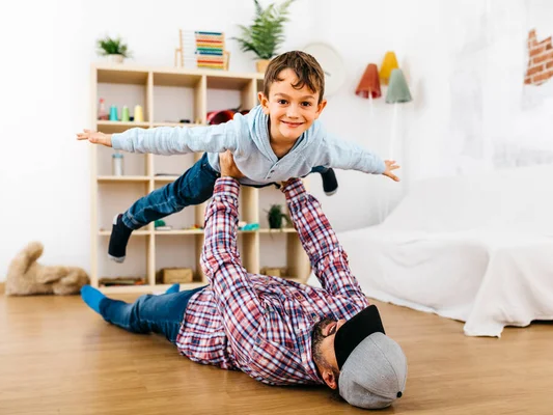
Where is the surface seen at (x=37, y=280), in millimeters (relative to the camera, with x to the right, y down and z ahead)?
(-1525, 467, 3830)

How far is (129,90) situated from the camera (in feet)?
14.2

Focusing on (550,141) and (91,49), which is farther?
(91,49)

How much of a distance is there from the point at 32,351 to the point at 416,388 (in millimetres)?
1384

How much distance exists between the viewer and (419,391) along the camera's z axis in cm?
167

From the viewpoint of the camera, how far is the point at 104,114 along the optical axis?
4.08m

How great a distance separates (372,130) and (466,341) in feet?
9.34

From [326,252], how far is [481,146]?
2479mm

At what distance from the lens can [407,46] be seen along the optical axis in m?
4.89

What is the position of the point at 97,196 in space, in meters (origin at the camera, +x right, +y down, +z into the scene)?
(-1.18, -0.07, 3.92)

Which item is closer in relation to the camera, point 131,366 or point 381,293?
point 131,366

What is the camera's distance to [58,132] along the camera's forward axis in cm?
421

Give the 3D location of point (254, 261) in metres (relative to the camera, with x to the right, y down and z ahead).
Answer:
(-0.15, 0.38, 4.18)

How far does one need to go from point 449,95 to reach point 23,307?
321 cm

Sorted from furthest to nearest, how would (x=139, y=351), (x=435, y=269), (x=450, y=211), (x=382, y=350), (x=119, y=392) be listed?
1. (x=450, y=211)
2. (x=435, y=269)
3. (x=139, y=351)
4. (x=119, y=392)
5. (x=382, y=350)

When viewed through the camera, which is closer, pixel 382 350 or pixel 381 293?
pixel 382 350

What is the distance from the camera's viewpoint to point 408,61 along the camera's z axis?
4.87 meters

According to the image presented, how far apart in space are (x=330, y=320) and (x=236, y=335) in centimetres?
27

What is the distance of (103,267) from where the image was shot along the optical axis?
14.0ft

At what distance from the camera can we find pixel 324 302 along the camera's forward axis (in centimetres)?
181

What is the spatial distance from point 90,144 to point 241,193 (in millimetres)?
1125

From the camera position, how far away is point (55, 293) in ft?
12.7

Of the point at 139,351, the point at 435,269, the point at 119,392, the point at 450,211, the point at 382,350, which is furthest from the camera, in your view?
the point at 450,211
